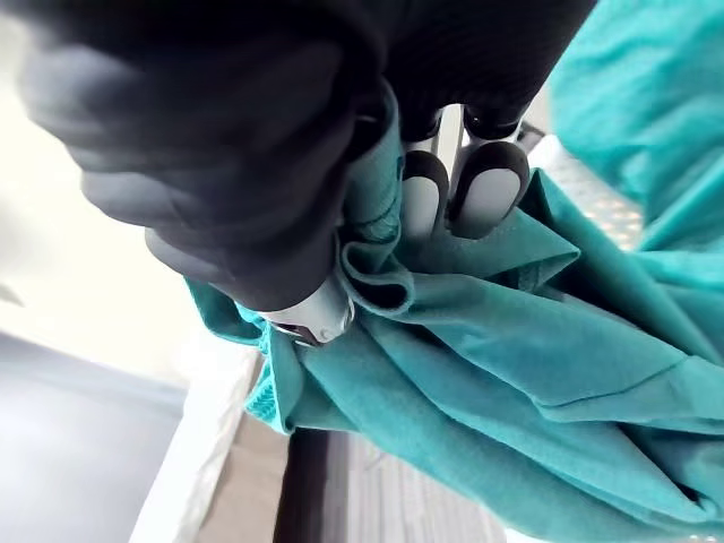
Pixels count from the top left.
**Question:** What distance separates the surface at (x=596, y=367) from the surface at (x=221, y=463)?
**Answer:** Estimated: 1382 mm.

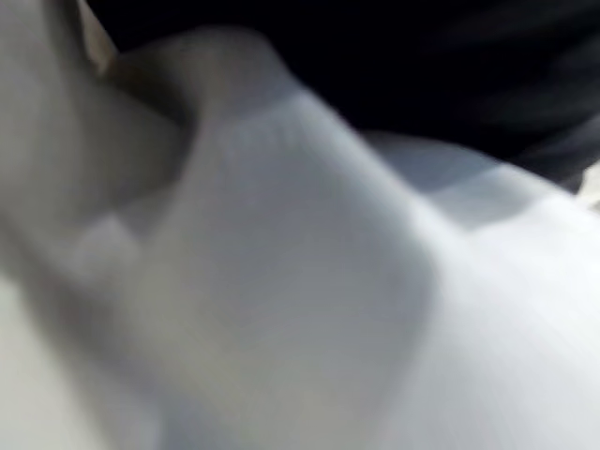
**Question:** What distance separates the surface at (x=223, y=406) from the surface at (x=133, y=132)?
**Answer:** Estimated: 71 mm.

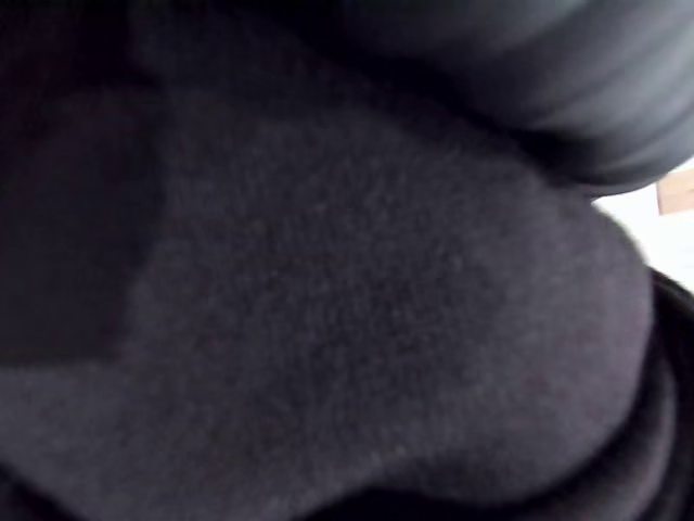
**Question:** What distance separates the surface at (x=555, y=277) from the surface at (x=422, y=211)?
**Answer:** Estimated: 32 mm.

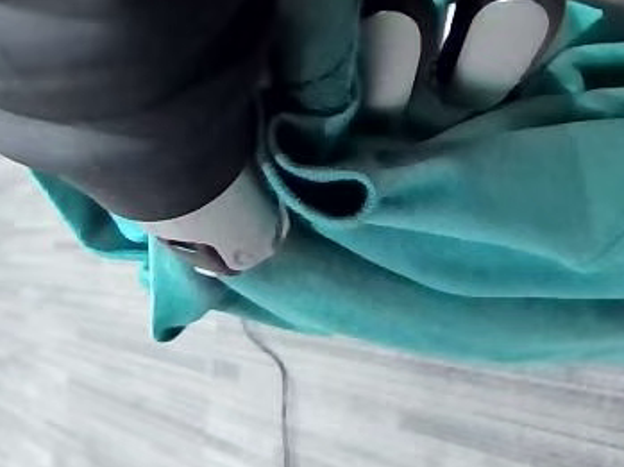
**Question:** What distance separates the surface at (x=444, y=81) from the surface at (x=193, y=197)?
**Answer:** Estimated: 63 mm.

